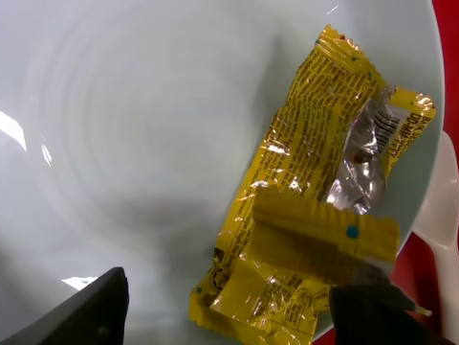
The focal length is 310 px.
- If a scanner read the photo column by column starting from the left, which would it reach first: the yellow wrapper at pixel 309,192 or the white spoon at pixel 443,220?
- the yellow wrapper
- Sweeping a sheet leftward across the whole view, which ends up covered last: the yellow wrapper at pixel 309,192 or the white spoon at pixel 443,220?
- the yellow wrapper
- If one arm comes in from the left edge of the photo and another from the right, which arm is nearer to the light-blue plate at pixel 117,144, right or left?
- left
